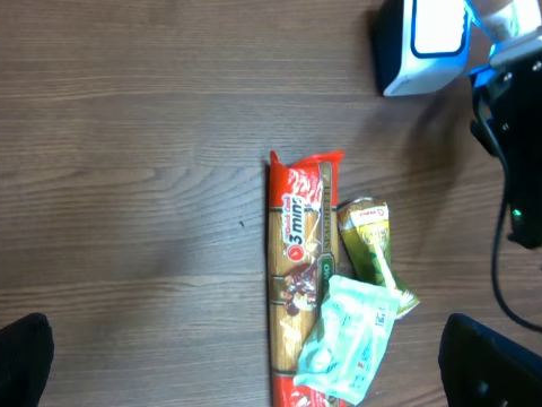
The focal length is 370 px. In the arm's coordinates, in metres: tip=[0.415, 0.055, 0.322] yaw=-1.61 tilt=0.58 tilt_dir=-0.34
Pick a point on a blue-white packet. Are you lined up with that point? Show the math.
Blue-white packet: pixel (343, 349)
Going straight down, the gripper lands at: (181, 261)
Offset right in the picture: about 0.168 m
Offset up in the picture: about -0.089 m
Picture right, in the arm's axes = (cos(yaw), sin(yaw)) = (cos(-1.61), sin(-1.61)) = (-0.039, -0.999)
Picture up, in the arm's axes = (-sin(yaw), cos(yaw)) = (0.999, -0.039)
Move = offset right * picture right + offset up * picture up = 0.168 * (-0.039, -0.999) + (-0.089) * (0.999, -0.039) = (-0.095, -0.164) m
Target = tip + move = (0.415, 0.055) + (-0.095, -0.164) = (0.320, -0.109) m
Distance to move = sqrt((-0.095)^2 + (-0.164)^2) = 0.190 m
Lined up (within 0.02 m)? 0.190 >= 0.02, so no
